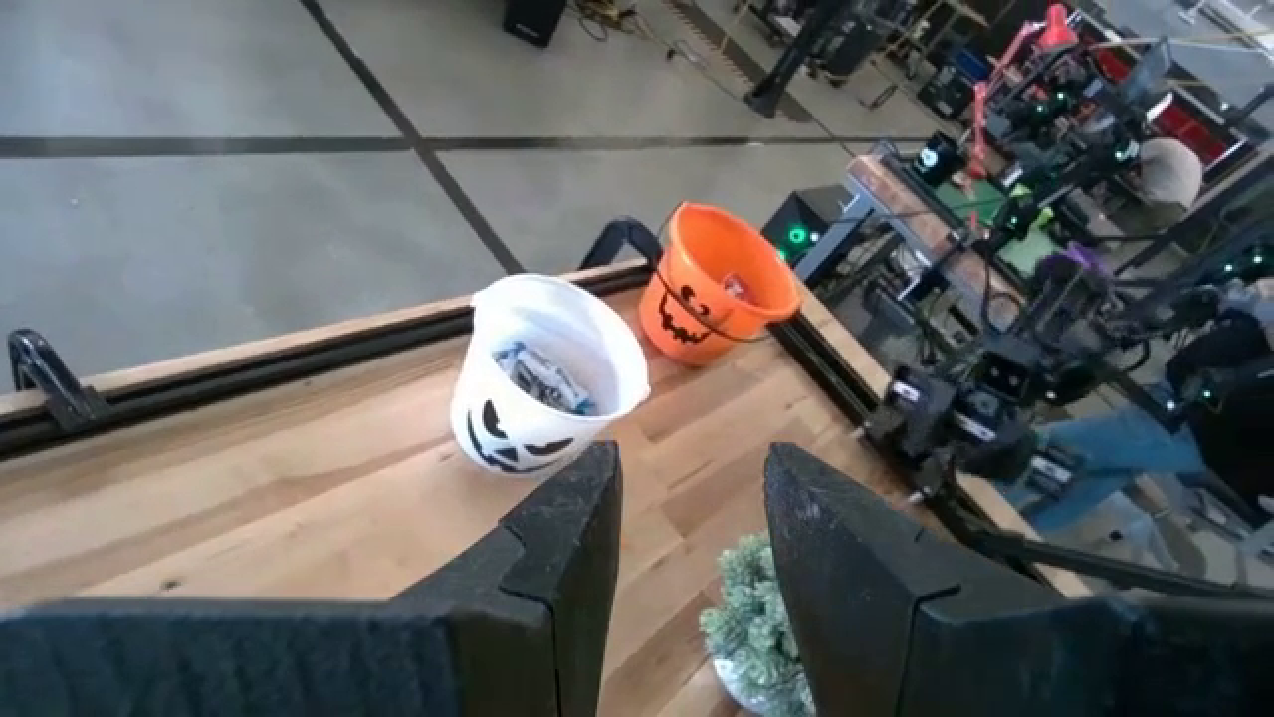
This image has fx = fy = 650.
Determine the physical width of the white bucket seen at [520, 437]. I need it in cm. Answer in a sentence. The estimated width of the white bucket seen at [520, 437] is 14.1 cm.
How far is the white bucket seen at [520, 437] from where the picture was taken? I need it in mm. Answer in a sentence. The camera sees the white bucket seen at [520, 437] at a depth of 492 mm.
